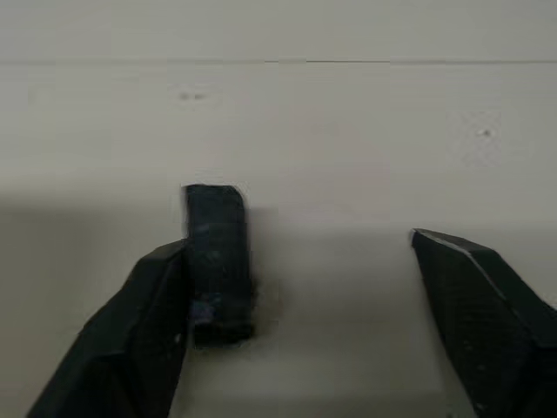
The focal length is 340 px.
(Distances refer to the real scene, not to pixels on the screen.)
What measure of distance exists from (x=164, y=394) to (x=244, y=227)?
4.1 centimetres

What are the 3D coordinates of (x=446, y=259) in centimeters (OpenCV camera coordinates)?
(4.2, 1.2, 8.1)

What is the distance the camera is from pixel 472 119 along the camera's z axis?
13.1 cm

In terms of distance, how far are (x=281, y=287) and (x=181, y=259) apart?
29 mm

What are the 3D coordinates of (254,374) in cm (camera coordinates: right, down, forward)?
(-0.4, 4.2, 8.6)

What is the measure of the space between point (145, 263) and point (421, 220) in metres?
0.081

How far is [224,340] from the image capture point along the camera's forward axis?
82mm

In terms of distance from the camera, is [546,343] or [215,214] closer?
[546,343]

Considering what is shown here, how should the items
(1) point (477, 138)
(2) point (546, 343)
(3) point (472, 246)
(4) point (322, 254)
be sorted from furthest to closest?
1. (1) point (477, 138)
2. (4) point (322, 254)
3. (3) point (472, 246)
4. (2) point (546, 343)

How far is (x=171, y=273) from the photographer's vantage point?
7.4cm

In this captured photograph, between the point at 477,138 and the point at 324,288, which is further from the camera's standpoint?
the point at 477,138

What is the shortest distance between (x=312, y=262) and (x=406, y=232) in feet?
0.102

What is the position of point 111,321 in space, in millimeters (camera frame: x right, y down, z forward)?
(-29, 21, 62)

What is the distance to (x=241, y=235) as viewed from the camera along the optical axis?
88mm

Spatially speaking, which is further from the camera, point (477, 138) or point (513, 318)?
point (477, 138)

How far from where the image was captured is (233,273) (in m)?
0.084

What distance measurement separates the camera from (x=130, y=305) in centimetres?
6.5

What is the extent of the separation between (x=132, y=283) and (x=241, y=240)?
28 mm

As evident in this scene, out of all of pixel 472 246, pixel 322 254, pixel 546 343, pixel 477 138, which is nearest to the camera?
pixel 546 343

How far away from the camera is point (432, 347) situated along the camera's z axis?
0.289 feet

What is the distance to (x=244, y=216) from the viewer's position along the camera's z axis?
0.296 feet

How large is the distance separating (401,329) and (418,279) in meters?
0.016

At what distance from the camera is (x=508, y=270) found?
6.8 cm
